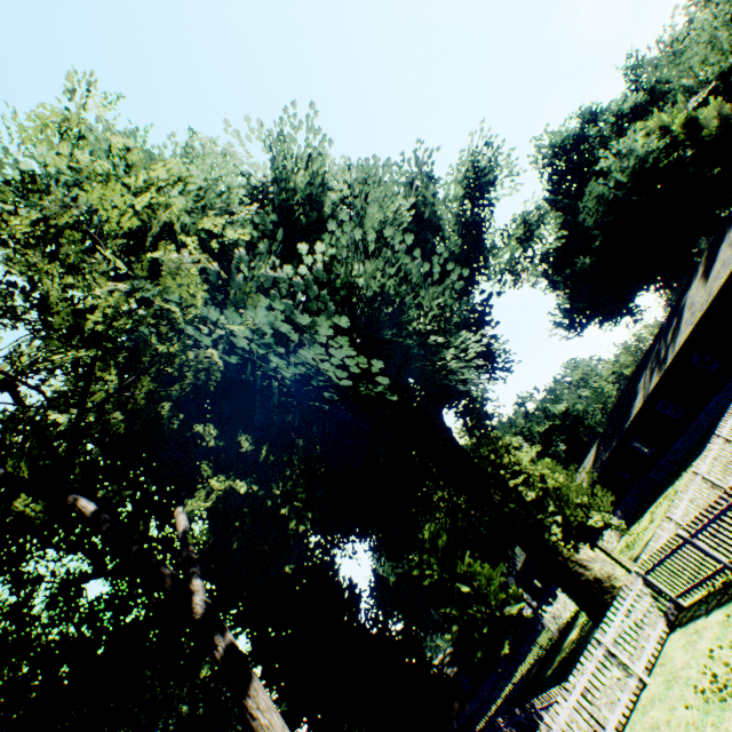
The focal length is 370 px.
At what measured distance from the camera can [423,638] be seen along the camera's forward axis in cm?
2320

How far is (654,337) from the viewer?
32.0m

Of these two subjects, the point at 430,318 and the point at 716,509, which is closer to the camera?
the point at 716,509

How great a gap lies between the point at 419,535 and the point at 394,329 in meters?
35.7

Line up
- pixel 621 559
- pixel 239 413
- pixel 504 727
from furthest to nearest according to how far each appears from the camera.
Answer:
1. pixel 621 559
2. pixel 504 727
3. pixel 239 413

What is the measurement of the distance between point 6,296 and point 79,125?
429 centimetres

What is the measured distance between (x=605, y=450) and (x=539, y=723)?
2927cm

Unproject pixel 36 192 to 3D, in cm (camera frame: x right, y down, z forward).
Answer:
(-753, -395, 835)

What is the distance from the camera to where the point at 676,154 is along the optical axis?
31562 mm

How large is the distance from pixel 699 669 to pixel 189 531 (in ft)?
37.8

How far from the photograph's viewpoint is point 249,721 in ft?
19.5

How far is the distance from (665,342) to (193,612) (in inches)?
1389

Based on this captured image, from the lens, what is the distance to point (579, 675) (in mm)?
9281

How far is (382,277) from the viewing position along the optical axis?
54.3ft

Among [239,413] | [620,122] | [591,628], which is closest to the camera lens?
[239,413]

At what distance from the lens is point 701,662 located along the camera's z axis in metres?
7.52

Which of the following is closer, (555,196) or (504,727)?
(504,727)

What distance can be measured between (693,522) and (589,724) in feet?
19.1

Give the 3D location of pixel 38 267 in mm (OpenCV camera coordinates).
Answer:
(-7526, -2272, 8406)

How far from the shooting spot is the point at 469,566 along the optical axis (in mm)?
42469

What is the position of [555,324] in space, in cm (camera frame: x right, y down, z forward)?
(2167, -478, 4191)

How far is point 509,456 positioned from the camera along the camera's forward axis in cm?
1538

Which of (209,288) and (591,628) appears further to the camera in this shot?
(591,628)
